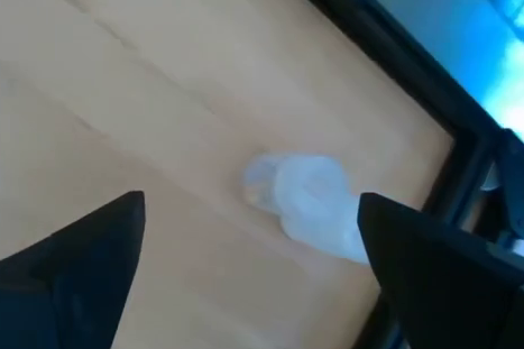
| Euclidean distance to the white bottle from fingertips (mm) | 73 |
